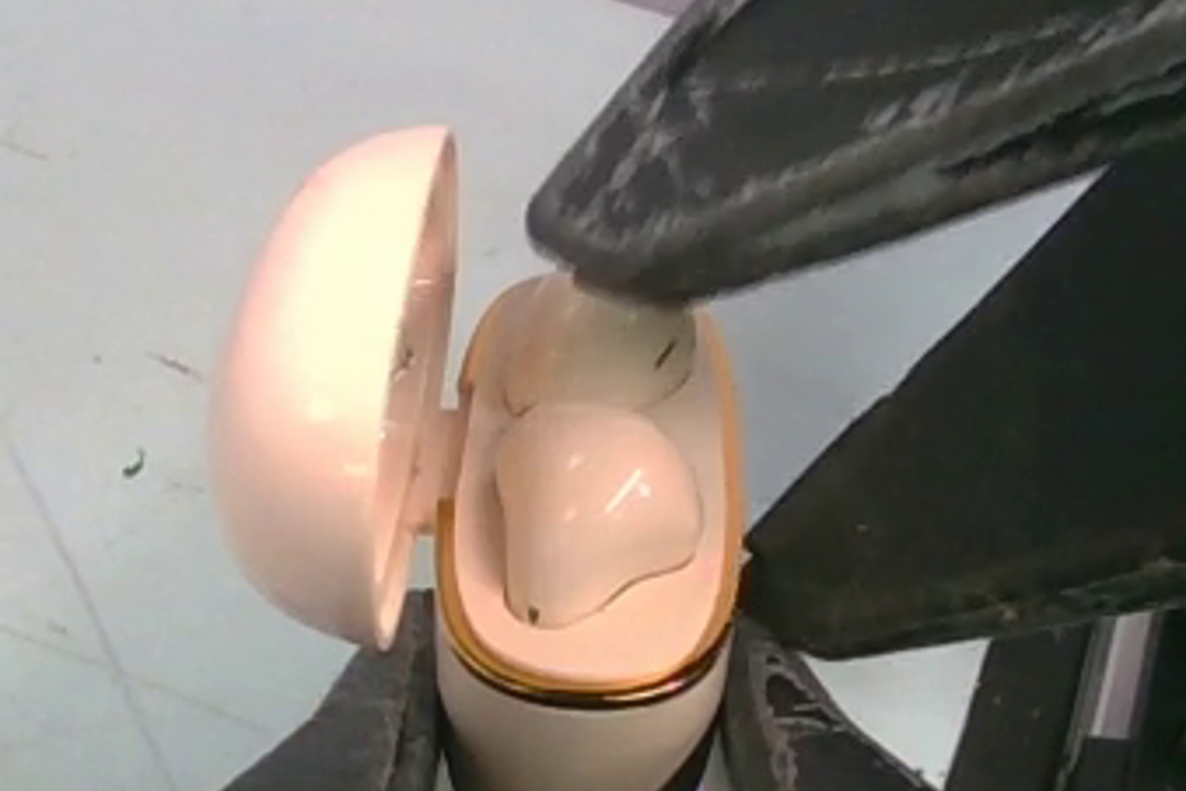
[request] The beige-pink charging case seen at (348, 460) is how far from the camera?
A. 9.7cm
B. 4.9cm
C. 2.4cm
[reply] A. 9.7cm
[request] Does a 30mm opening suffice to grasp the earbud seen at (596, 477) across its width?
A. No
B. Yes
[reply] B. Yes
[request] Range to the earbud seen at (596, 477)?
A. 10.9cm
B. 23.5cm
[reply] A. 10.9cm
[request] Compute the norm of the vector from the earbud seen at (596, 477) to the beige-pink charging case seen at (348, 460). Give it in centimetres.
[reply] 2.0cm.
